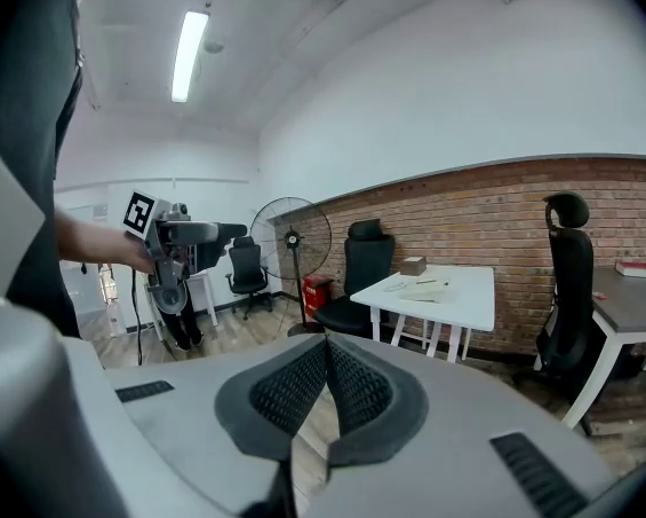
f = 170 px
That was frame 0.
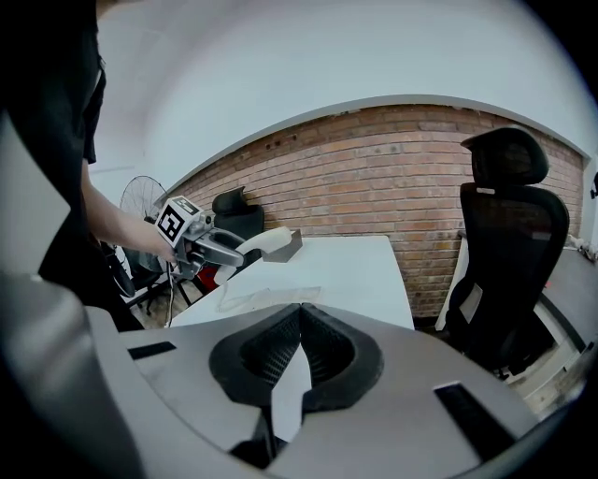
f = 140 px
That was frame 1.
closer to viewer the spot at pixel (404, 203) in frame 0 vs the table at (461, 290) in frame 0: table at (461, 290) in frame 0
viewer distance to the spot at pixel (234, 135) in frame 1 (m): 0.8
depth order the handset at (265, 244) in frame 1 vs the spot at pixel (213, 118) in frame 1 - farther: spot at pixel (213, 118) in frame 1
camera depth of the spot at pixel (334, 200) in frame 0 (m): 2.0
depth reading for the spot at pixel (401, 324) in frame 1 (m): 0.2
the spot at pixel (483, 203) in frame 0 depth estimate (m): 0.9
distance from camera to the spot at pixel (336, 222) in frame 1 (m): 0.8
